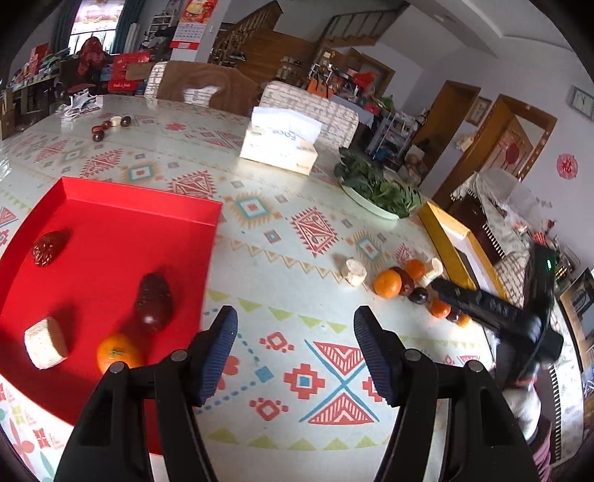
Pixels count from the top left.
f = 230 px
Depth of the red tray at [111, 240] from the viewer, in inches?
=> Roughly 7.1 inches from the viewpoint.
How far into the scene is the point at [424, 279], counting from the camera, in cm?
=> That's 34.6 centimeters.
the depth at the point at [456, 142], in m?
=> About 2.162 meters from the camera.
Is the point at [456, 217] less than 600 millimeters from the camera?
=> no
